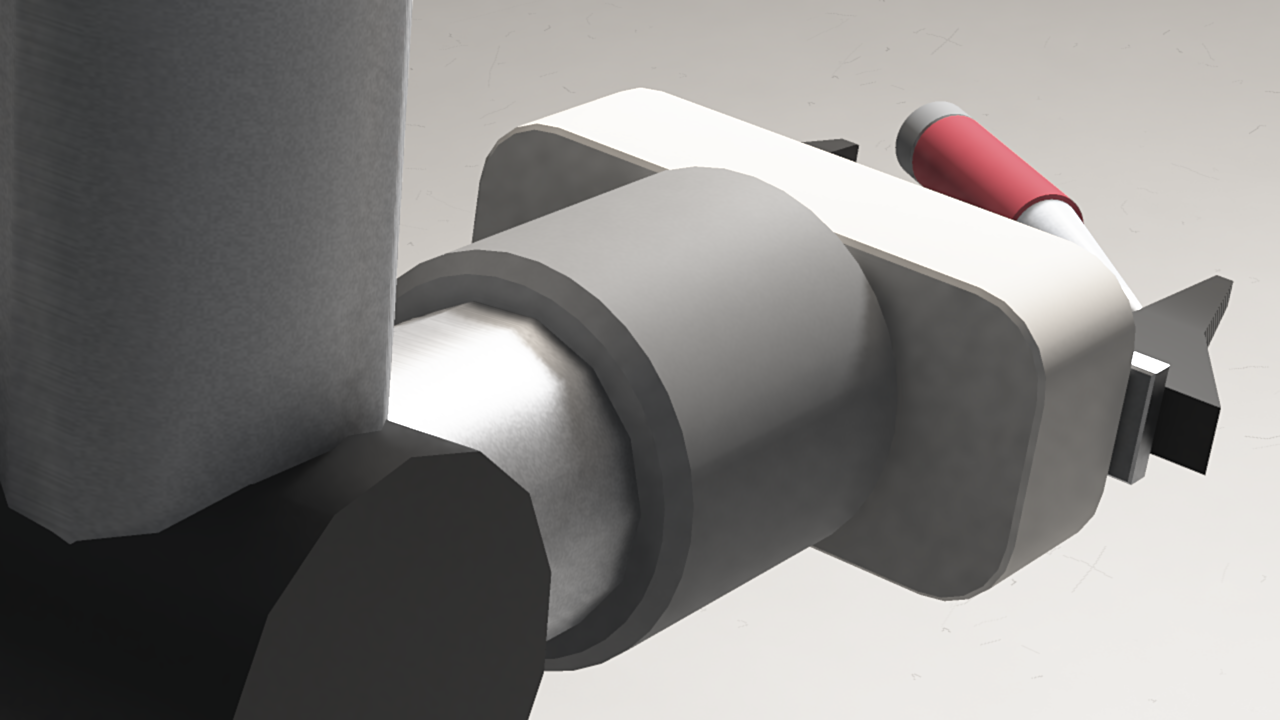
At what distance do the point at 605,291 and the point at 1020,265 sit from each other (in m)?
0.079

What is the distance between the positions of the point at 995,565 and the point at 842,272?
53 millimetres

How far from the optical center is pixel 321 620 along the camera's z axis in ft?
1.339

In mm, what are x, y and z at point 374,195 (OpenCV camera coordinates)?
(-33, -20, 412)

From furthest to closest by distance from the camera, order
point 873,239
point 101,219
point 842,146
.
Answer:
point 842,146 → point 873,239 → point 101,219

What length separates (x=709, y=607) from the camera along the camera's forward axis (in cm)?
114.5

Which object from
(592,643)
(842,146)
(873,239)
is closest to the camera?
(592,643)

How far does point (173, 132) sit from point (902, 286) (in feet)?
0.543

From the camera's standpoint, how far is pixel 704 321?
0.495 meters

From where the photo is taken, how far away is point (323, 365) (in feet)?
1.353

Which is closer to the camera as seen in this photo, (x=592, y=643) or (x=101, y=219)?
(x=101, y=219)

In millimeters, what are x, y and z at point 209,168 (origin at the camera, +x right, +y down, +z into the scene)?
(-51, -23, 396)

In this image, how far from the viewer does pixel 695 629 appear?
3.722ft

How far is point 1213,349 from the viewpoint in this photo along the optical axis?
4.200 feet

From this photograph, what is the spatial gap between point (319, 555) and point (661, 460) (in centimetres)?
8.9

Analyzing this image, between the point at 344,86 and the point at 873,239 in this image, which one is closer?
the point at 344,86

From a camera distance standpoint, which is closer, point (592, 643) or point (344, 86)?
point (344, 86)

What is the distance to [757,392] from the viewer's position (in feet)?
1.632

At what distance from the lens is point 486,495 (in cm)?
43.2

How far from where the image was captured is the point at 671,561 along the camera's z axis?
1.599 feet

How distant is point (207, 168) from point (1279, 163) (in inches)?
41.99

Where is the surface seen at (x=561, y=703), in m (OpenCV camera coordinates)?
(-0.026, 0.113, 1.101)

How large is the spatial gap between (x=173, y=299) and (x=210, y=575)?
3.4 centimetres
